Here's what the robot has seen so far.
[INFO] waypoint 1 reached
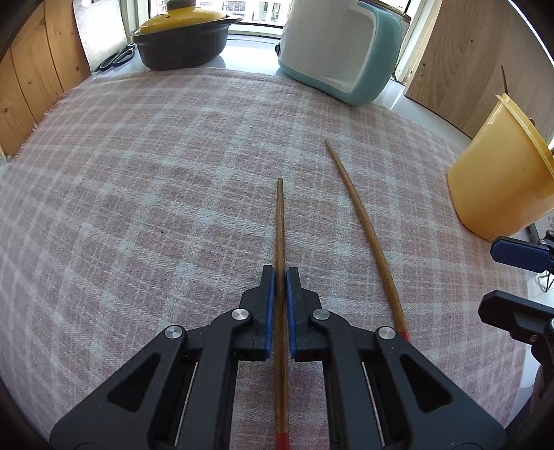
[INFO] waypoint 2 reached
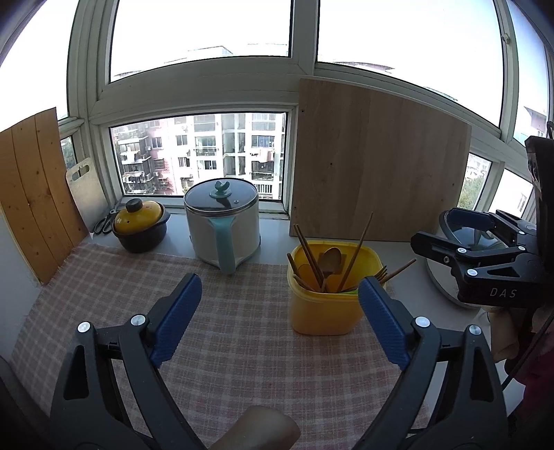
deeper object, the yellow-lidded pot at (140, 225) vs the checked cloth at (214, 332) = yellow-lidded pot
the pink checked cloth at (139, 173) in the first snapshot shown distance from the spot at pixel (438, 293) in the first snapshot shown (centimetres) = 27
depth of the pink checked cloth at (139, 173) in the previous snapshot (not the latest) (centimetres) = 15
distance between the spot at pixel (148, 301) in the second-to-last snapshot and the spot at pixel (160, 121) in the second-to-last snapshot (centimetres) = 17
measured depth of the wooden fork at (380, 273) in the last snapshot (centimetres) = 29
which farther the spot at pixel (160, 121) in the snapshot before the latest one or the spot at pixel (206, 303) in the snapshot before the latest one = spot at pixel (160, 121) in the snapshot before the latest one
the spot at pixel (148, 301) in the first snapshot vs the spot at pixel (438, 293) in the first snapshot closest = spot at pixel (148, 301) in the first snapshot
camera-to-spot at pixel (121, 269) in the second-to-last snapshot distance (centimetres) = 11
